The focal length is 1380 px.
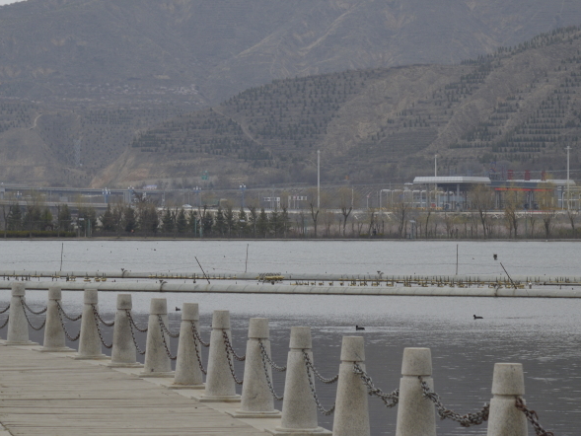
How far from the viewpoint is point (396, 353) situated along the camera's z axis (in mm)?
54781

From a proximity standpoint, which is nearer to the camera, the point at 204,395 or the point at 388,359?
the point at 204,395

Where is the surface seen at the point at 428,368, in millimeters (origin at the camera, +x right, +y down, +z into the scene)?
(1482, 1613, 14875)

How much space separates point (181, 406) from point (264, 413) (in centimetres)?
148

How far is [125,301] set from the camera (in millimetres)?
26672

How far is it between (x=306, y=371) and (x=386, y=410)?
16.1m

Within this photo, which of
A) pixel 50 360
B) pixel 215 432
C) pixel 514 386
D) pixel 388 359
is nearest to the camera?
pixel 514 386

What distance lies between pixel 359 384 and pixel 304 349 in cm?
187

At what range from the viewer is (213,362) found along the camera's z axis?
21951 millimetres

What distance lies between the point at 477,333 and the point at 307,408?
169ft

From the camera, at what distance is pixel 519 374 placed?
13093 mm

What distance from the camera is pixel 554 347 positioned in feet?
196

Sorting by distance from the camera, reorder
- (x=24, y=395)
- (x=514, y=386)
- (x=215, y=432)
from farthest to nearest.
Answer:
(x=24, y=395)
(x=215, y=432)
(x=514, y=386)

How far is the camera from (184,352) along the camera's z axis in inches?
927

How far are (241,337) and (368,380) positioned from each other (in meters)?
46.3

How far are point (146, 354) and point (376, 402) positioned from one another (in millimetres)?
11893

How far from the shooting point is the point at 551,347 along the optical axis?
196ft

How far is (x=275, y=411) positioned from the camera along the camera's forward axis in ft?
66.9

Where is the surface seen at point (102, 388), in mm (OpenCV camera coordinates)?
(-3090, 2791, 22856)

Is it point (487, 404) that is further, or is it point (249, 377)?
point (249, 377)

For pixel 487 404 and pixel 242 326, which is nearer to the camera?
pixel 487 404

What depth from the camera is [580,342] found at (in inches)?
2520

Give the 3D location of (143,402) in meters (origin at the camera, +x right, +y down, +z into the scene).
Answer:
(-2.22, 2.80, 21.06)
